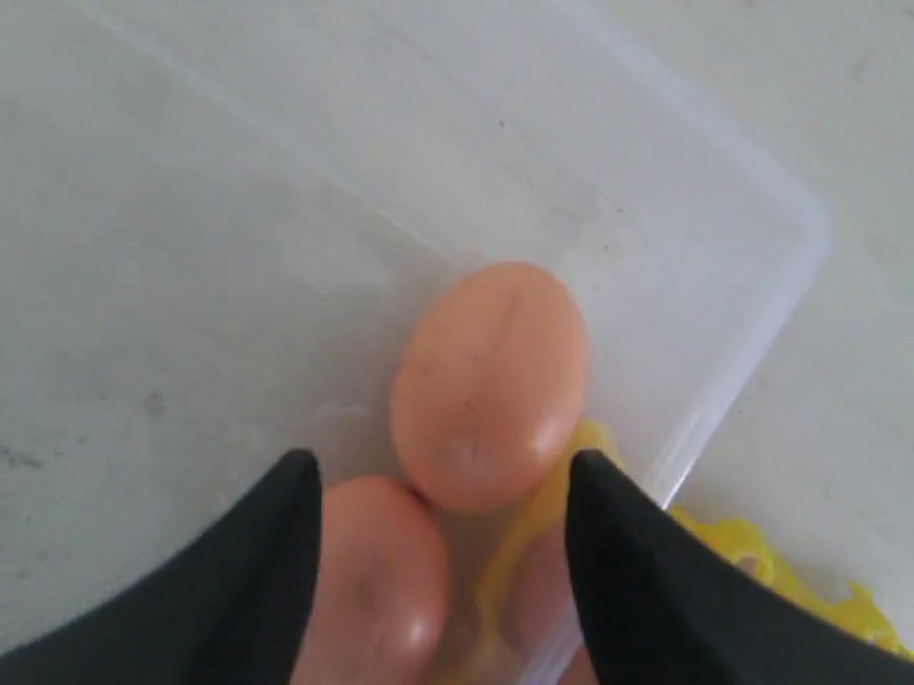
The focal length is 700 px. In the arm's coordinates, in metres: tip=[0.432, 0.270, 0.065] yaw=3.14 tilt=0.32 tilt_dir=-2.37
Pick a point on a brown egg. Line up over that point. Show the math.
Brown egg: at (490, 386)
Spot straight below the gripper: (418, 445)
Error right in the picture ≈ 0.014 m
Error up in the picture ≈ 0.014 m
Picture right, in the arm's axes = (cos(yaw), sin(yaw)) = (cos(3.14), sin(3.14)) = (-1.000, 0.002)
Picture up, in the arm's axes = (-sin(yaw), cos(yaw)) = (-0.002, -1.000)
Move = error right × picture right + error up × picture up = 0.014 × (-1.000, 0.002) + 0.014 × (-0.002, -1.000) = (-0.014, -0.014) m
Goal = tip + move = (0.432, 0.270) + (-0.014, -0.014) = (0.418, 0.256) m
Distance to move = √((-0.014)² + (-0.014)²) = 0.01980 m
Lined up before the move (within 0.02 m)? 0.01980 < 0.02, so yes
